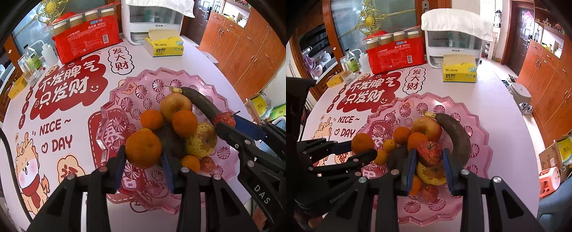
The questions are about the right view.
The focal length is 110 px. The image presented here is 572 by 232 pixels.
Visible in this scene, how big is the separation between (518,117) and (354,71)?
896 millimetres

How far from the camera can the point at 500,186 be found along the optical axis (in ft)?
0.177

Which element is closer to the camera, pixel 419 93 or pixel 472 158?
pixel 472 158

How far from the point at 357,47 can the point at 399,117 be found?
71.9cm

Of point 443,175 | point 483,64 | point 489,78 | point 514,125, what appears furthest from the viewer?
point 483,64

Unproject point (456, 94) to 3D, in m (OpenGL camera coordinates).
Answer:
(0.091, 0.095, -0.354)

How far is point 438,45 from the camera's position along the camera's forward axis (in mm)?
367

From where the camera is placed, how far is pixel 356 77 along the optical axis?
0.521m

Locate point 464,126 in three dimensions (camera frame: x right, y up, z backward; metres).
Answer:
(0.075, -0.008, -0.225)

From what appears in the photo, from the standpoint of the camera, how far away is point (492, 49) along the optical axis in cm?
201.2

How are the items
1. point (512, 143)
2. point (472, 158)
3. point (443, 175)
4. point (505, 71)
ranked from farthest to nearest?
point (505, 71) → point (512, 143) → point (472, 158) → point (443, 175)

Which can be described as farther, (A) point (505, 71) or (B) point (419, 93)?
(A) point (505, 71)

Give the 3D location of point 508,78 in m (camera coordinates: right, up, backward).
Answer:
(1.588, 0.899, -1.640)

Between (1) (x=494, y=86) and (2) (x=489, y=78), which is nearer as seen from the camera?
(1) (x=494, y=86)

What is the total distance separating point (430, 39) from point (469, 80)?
23.3 centimetres

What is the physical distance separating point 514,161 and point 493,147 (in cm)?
7.4

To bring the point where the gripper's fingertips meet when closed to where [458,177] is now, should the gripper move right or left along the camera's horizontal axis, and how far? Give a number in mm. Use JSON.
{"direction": "right", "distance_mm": 21}

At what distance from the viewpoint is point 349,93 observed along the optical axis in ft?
1.393

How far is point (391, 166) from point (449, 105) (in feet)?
0.590

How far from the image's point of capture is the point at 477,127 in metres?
0.205

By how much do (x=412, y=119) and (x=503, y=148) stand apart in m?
0.250

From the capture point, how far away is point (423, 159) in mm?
108

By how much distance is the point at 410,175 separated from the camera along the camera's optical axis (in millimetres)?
79

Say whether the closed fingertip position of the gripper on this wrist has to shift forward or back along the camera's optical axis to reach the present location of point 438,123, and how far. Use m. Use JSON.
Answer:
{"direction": "forward", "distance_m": 0.090}

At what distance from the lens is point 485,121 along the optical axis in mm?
283

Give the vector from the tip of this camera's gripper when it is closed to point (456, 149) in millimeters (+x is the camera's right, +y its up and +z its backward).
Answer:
(43, -7, -45)

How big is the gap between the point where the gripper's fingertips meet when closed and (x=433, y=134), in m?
0.079
